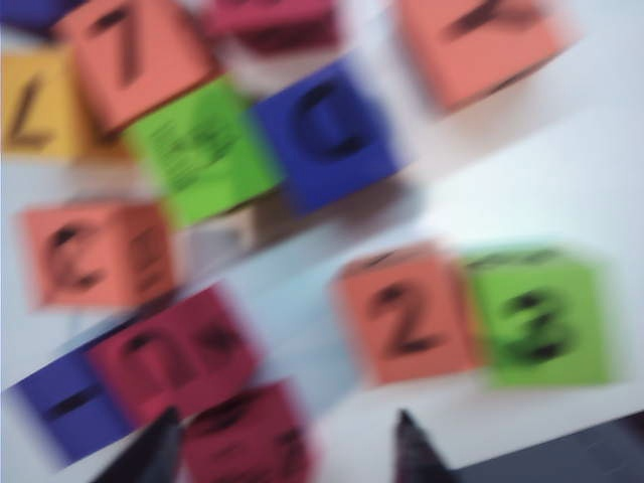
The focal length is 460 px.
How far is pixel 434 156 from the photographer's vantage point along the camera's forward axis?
0.737 feet

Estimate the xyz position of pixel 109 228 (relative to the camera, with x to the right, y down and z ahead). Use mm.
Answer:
(-100, -6, 207)

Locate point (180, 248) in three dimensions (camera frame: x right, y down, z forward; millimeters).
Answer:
(-84, 3, 257)

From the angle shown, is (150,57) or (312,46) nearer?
(150,57)

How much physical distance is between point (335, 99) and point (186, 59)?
0.210 feet

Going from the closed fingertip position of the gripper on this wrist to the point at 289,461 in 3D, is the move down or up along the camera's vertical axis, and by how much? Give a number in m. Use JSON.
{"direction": "down", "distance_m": 0.072}

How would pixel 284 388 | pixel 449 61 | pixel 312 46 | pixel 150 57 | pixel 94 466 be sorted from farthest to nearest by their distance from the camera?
pixel 94 466
pixel 284 388
pixel 312 46
pixel 150 57
pixel 449 61

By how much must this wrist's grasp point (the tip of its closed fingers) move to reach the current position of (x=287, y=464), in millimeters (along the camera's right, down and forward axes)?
(-12, 72, 133)

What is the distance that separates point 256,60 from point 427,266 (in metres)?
0.136

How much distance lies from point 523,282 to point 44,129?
21.4cm

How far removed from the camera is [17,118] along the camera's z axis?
0.676 ft

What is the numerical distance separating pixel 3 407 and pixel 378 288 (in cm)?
27.5

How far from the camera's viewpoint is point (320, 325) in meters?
0.249

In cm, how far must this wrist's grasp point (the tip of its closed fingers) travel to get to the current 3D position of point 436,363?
10.8

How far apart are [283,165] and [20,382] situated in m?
0.176

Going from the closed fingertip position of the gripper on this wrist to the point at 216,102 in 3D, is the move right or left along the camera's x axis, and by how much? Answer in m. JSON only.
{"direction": "left", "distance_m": 0.038}

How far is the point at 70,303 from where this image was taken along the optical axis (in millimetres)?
216

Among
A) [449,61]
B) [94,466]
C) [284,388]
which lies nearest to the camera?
[449,61]

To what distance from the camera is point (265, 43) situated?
0.672ft

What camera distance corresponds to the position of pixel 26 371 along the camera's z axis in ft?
0.954

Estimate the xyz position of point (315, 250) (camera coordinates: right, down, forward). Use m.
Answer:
(-0.008, 0.004, 0.243)

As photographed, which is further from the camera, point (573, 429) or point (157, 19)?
point (573, 429)

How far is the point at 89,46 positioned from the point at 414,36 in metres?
0.135

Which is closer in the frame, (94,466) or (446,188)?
(446,188)

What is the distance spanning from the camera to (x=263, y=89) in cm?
23.4

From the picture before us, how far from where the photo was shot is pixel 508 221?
223mm

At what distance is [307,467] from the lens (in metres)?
0.251
